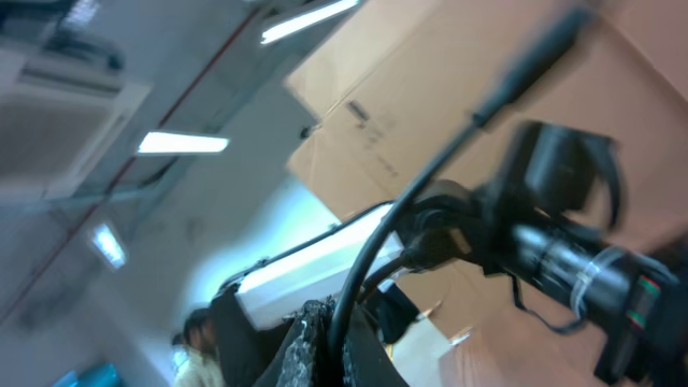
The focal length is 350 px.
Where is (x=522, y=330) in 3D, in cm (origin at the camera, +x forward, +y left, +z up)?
(76.7, -40.3, -30.7)

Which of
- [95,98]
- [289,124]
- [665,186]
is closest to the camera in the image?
[665,186]

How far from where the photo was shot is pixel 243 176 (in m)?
4.288

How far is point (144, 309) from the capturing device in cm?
468.2

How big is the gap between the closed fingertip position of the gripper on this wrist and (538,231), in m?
0.229

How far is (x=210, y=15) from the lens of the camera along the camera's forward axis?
3.588 meters

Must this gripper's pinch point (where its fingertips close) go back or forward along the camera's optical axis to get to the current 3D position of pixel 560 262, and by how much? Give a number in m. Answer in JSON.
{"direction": "forward", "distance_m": 0.152}

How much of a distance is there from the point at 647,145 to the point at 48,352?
6.589 meters

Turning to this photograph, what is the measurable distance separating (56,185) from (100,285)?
2.924 meters

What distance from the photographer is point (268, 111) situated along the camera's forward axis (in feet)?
13.543

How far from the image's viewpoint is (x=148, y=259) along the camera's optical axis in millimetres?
4628

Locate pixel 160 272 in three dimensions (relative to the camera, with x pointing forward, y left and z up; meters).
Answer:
(4.611, 2.399, -1.067)

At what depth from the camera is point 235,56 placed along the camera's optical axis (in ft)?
12.323

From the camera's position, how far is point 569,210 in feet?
0.843

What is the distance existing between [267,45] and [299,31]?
423 millimetres

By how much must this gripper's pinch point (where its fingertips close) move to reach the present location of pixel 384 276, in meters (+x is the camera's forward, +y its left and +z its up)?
(0.215, -0.038, -0.040)

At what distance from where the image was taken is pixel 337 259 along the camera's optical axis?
326mm

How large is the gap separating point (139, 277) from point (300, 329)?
5.450 metres

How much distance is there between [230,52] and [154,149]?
4.431ft

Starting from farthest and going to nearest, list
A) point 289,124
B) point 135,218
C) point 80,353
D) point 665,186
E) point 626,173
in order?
point 80,353
point 135,218
point 289,124
point 626,173
point 665,186

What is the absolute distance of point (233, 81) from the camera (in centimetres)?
379.6

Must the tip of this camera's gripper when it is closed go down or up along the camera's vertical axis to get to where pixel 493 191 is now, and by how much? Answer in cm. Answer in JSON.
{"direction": "up", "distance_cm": 3.5}

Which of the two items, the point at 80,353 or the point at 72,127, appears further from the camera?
the point at 80,353

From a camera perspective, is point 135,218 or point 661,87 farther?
point 135,218

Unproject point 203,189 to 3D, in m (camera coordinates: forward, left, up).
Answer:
(4.405, 1.739, 0.031)

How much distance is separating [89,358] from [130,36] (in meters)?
4.492

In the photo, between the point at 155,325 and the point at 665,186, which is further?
the point at 155,325
